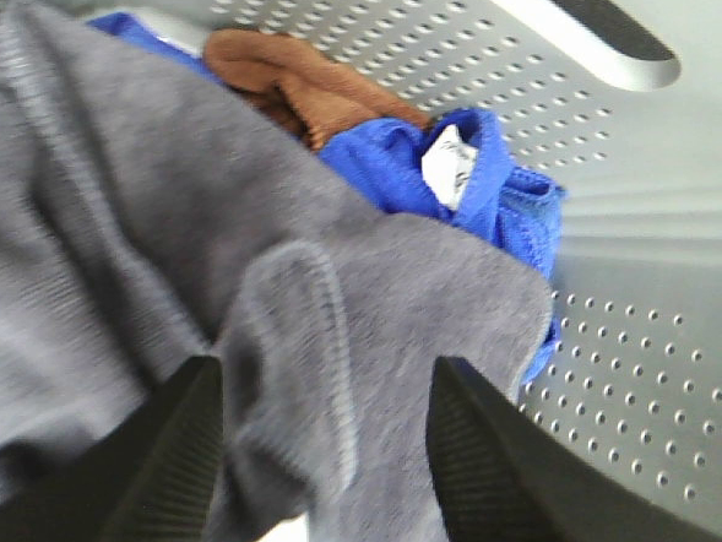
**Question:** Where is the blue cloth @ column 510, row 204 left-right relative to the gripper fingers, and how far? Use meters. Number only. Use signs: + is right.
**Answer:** 0.083

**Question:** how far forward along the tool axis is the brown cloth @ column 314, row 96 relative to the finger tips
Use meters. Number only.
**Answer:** 0.150

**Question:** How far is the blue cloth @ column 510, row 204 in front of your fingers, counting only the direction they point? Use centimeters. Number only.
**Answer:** 15.3

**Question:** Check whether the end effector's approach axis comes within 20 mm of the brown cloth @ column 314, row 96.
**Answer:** no

